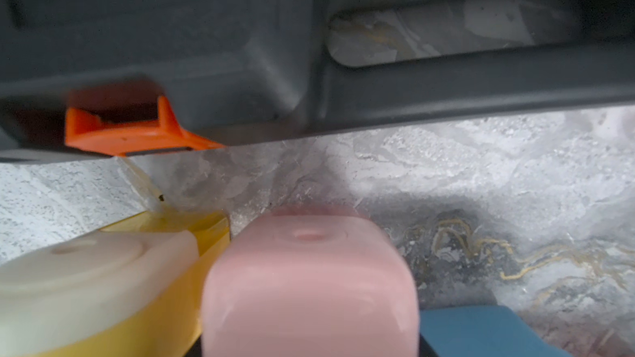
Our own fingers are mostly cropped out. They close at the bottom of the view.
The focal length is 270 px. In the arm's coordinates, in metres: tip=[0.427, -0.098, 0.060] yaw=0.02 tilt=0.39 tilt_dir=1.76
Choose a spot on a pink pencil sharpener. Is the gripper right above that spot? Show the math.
Pink pencil sharpener: at (309, 307)
Where the gripper would land: (312, 333)
Offset right in the picture ≈ 0.001 m
Offset up in the picture ≈ 0.024 m
Picture right, in the arm's axes = (cos(yaw), sin(yaw)) = (cos(0.02), sin(0.02)) = (1.000, 0.020)
Picture up, in the arm's axes = (-sin(yaw), cos(yaw)) = (-0.020, 1.000)
Move = offset right * picture right + offset up * picture up = 0.001 * (1.000, 0.020) + 0.024 * (-0.020, 1.000) = (0.001, 0.024) m
Goal = tip + move = (0.427, -0.098) + (0.001, 0.024) = (0.428, -0.074) m
Distance to move = sqrt(0.001^2 + 0.024^2) = 0.024 m
Lined up (within 0.02 m)? 0.024 >= 0.02, so no
